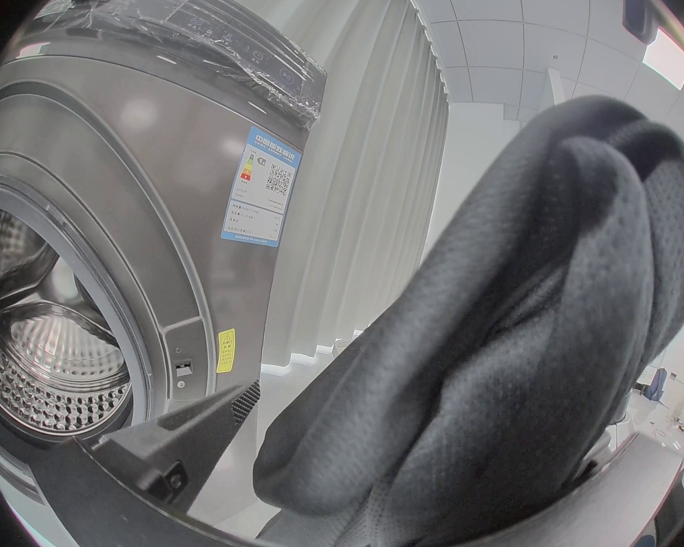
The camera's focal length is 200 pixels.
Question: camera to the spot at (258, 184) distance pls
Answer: 18.3 cm

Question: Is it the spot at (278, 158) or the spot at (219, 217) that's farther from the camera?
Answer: the spot at (278, 158)

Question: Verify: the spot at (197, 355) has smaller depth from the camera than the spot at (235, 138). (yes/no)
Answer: no

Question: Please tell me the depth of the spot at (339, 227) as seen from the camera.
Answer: 96.4 cm

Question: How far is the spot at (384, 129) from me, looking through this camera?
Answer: 103.7 cm

